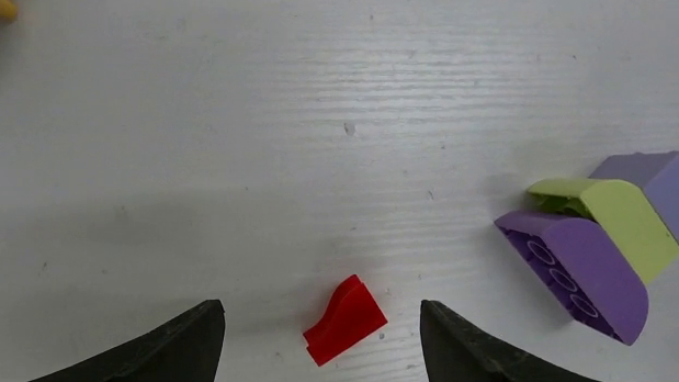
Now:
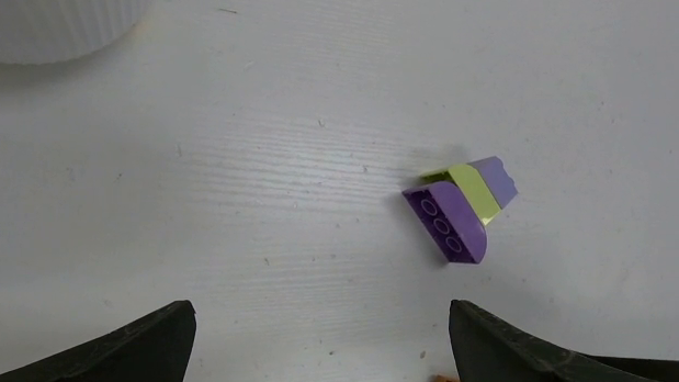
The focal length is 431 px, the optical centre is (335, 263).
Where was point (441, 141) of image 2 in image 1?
[567, 122]
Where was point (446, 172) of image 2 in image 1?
[576, 198]
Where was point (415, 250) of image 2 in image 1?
[516, 309]
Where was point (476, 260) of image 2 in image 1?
[624, 340]
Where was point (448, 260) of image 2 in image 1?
[573, 318]
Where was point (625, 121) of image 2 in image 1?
out of view
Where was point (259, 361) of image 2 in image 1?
out of view
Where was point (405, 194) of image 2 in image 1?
[500, 227]
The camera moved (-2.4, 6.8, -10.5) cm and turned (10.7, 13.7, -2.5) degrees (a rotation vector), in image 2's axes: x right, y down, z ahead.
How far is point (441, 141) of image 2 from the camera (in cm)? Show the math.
In image 1: (567, 122)
Lens distortion: small
With the camera's turn undone = (567, 122) rotated by (-10.7, -13.7, 2.5) degrees = (445, 222)
Disparity in y = 222 − 141 = 81 px
Pixels from centre = 222 − 263 = -41 px
Depth = (focal length × move down − pixels from centre × move ahead) / disparity = (431 × 6.8 − (-41) × (-10.5)) / 81 = (2930.8 − 430.5) / 81 = 2500.3 / 81 = 30.9 cm
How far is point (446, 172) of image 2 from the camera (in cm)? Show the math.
In image 1: (576, 198)
Lens distortion: small
With the camera's turn undone = (576, 198) rotated by (-10.7, -13.7, 2.5) degrees = (454, 289)
Disparity in y = 289 − 172 = 117 px
Pixels from centre = 289 − 263 = 26 px
Depth = (focal length × move down − pixels from centre × move ahead) / disparity = (431 × 6.8 − 26 × (-10.5)) / 117 = (2930.8 − (-273)) / 117 = 3203.8 / 117 = 27.4 cm
